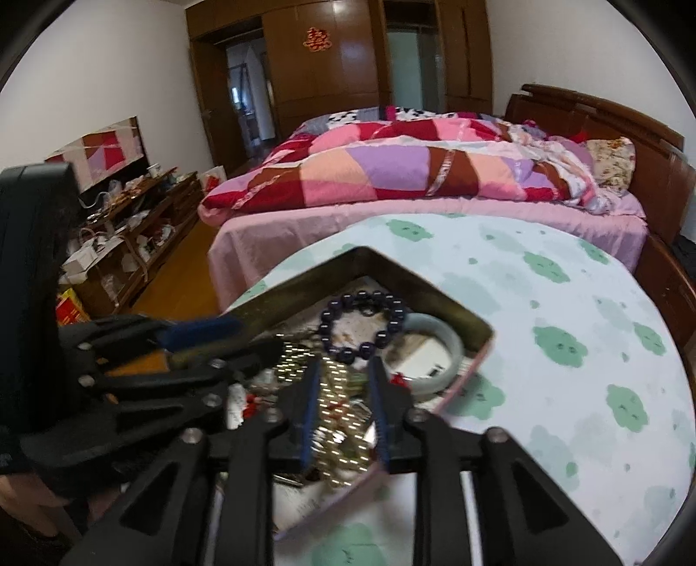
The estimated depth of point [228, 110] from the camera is 2.776 meters.
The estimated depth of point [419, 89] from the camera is 2.750 meters.
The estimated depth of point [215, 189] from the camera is 0.800 meters.
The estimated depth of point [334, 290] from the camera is 0.258 meters.
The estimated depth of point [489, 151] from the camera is 0.787 meters.
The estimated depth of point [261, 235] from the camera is 0.758 meters.
